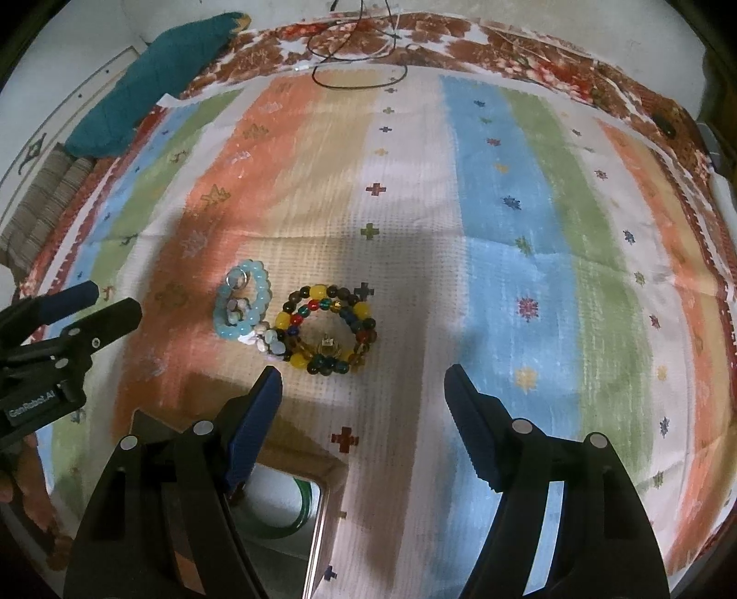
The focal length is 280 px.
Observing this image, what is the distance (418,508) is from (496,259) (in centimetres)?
20.6

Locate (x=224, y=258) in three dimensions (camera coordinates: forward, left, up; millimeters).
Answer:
(249, 139, 42)

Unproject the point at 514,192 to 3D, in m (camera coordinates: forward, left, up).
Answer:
(0.258, -0.157, 0.117)

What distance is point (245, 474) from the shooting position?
0.225 feet

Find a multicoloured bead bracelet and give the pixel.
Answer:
(318, 291)

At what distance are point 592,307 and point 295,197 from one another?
31.5cm

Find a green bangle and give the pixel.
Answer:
(302, 502)

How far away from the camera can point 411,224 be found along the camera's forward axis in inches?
9.65

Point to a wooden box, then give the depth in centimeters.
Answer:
(332, 461), 17.8 centimeters

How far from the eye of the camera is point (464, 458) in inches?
6.55

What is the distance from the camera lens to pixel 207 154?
32.3cm

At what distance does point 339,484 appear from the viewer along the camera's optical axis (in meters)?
0.167

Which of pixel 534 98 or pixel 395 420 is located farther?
pixel 534 98

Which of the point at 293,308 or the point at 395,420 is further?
the point at 293,308

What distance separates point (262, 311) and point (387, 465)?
0.507ft

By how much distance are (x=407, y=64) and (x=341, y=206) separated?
0.413 meters

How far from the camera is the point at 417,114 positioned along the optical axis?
32.4 centimetres

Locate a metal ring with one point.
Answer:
(237, 279)

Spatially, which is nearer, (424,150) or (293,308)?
(293,308)

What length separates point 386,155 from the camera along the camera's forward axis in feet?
0.945

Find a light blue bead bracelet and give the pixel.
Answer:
[219, 318]

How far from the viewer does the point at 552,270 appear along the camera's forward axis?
21.9cm
